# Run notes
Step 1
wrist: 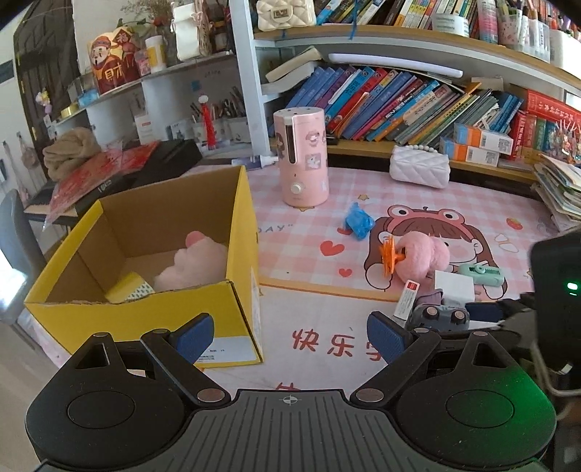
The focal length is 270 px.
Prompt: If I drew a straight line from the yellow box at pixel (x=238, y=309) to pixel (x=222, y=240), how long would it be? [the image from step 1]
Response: 227 millimetres

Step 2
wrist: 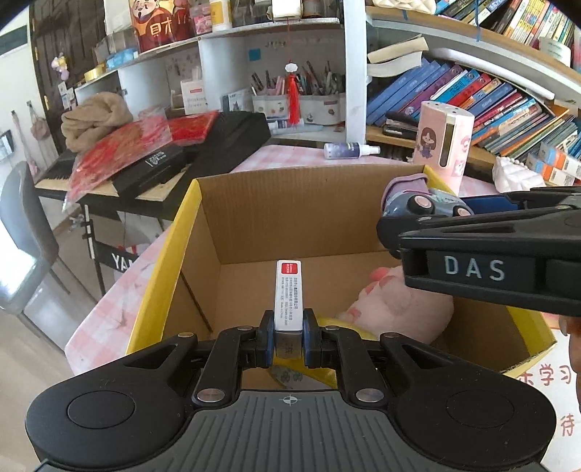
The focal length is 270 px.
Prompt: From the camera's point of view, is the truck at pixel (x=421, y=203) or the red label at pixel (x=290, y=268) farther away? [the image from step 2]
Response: The red label

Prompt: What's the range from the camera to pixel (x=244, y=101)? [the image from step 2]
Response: 746 millimetres

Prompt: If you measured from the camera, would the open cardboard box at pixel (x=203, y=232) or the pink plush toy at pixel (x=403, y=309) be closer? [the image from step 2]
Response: The pink plush toy

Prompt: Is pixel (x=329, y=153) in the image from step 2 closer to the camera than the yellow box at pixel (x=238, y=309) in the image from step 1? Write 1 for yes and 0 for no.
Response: 0

